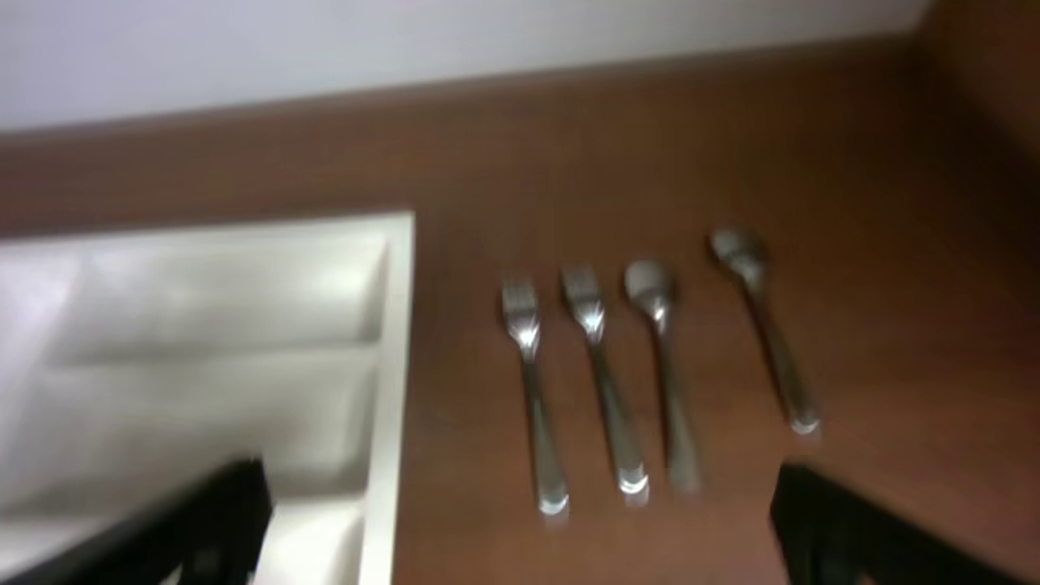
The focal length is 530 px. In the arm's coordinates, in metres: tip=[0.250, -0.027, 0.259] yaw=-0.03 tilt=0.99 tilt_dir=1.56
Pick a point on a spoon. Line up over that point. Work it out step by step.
Spoon: at (676, 429)
Going straight down, the gripper lands at: (529, 579)
Gap right in the picture ≈ 0.104 m
Gap up in the picture ≈ 0.094 m
Picture right, in the arm's axes = (cos(yaw), sin(yaw)) = (cos(-0.03), sin(-0.03)) = (1.000, -0.030)
Picture up, in the arm's axes = (-sin(yaw), cos(yaw)) = (0.030, 1.000)
Move = gap right × picture right + gap up × picture up = 0.104 × (1.000, -0.030) + 0.094 × (0.030, 1.000) = (0.107, 0.091) m
Target = tip + move = (0.250, -0.027) + (0.107, 0.091) = (0.357, 0.064) m
Length of the move = √(0.107² + 0.091²) = 0.140 m
Lined up already (within 0.02 m)? 0.140 ≥ 0.02, so no
